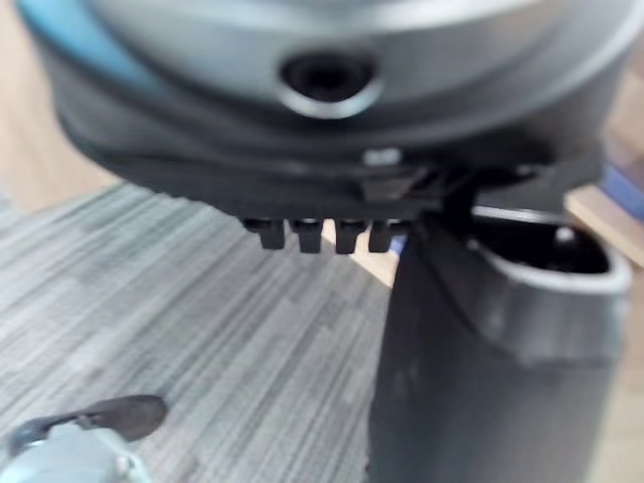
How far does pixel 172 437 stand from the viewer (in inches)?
19.44

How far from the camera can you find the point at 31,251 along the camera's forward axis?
0.536 metres

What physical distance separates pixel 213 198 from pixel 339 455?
2.102 feet

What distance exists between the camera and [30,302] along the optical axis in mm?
501

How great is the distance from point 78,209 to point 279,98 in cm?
76.3

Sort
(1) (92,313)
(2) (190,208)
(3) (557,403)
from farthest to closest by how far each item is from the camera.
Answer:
1. (2) (190,208)
2. (1) (92,313)
3. (3) (557,403)

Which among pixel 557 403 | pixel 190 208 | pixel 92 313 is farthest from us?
pixel 190 208

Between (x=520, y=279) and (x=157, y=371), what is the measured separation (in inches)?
24.54

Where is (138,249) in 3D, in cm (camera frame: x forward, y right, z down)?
(61.1, -40.9, -2.8)

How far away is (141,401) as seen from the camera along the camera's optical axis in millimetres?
473

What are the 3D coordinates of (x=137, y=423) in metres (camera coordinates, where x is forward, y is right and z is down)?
(0.450, -0.301, 0.242)

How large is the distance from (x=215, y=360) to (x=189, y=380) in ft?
0.174

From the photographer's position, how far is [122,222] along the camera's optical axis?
0.621m

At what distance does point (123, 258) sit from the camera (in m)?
0.591

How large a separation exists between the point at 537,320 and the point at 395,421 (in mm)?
36

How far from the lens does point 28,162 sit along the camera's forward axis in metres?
0.458

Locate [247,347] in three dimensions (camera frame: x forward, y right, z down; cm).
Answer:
(60.3, -18.2, 17.4)

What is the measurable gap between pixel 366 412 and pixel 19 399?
59.1cm

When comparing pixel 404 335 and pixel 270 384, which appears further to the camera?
pixel 270 384

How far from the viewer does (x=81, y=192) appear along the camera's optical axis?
57.6 centimetres

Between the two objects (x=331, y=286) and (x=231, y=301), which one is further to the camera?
(x=331, y=286)

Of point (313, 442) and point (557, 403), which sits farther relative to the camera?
point (313, 442)

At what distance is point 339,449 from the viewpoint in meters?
0.582
